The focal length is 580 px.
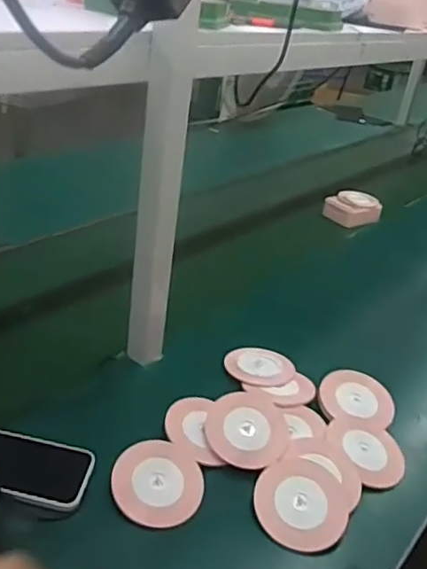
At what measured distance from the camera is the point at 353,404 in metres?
0.78

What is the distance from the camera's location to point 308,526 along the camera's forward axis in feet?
2.06

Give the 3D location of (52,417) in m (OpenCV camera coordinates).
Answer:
(-0.195, 0.160, 0.695)

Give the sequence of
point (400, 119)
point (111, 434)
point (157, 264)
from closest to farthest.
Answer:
point (111, 434) → point (157, 264) → point (400, 119)

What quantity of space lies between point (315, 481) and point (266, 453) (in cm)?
6.4

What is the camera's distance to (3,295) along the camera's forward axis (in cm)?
108.4

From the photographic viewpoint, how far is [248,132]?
208.2 centimetres

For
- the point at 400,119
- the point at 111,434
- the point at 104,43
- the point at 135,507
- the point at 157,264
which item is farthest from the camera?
the point at 400,119

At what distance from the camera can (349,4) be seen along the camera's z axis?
108.7 centimetres

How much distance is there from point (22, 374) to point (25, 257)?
1.280 ft

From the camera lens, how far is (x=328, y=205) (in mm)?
1356

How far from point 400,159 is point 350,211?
596 mm

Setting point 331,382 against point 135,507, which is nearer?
point 135,507

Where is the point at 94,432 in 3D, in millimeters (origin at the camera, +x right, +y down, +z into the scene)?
(-141, 174, 679)

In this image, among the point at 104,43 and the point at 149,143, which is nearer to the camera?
the point at 104,43

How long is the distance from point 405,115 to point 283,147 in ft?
1.53

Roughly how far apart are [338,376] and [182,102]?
0.43 meters

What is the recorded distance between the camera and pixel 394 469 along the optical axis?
0.71 m

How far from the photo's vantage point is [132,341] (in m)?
0.81

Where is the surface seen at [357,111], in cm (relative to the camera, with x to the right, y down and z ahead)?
(53.9, -65.1, 216.4)

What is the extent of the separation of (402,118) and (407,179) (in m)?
0.52

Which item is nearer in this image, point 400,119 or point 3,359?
point 3,359

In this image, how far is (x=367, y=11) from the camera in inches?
46.08
